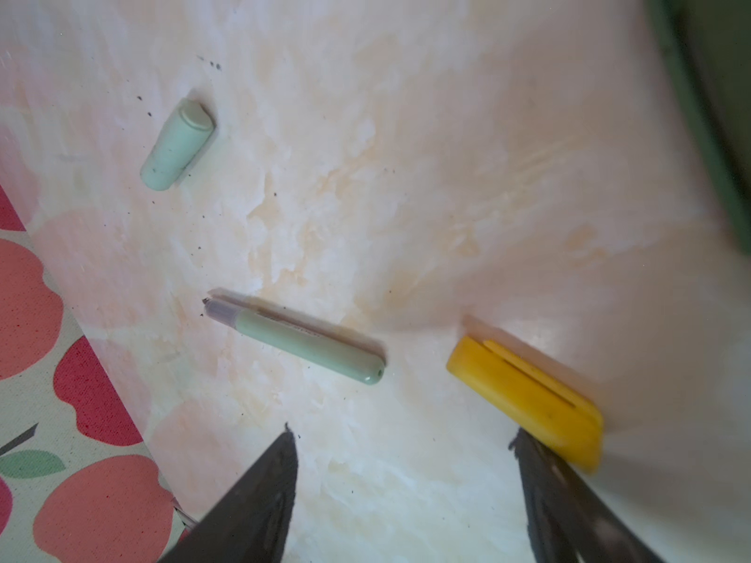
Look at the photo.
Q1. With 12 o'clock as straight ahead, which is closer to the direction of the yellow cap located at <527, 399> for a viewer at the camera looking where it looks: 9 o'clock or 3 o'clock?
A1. 3 o'clock.

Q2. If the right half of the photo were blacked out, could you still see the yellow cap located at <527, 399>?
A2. No.

